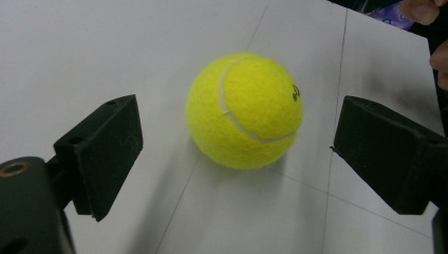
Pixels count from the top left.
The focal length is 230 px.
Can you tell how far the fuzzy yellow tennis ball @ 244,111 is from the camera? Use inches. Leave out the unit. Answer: 4.2
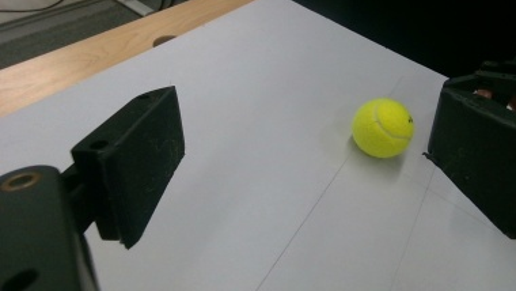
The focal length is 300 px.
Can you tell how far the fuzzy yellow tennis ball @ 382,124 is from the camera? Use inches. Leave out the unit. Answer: 12.1
